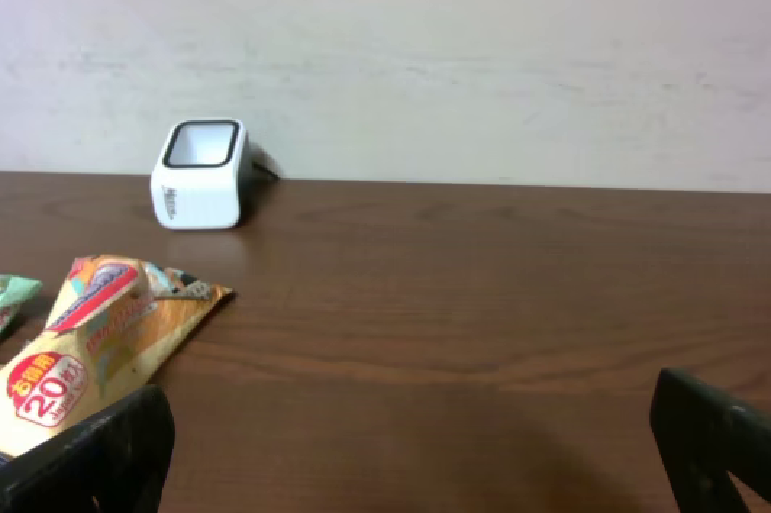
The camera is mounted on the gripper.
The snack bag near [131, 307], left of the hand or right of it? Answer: left
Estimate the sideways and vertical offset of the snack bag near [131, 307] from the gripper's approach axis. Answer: left: 7.1 inches, down: 3.6 inches
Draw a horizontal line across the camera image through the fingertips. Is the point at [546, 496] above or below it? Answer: below
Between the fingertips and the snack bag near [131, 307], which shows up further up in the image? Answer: the snack bag near [131, 307]
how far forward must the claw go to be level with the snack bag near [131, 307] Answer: ~7.5 inches
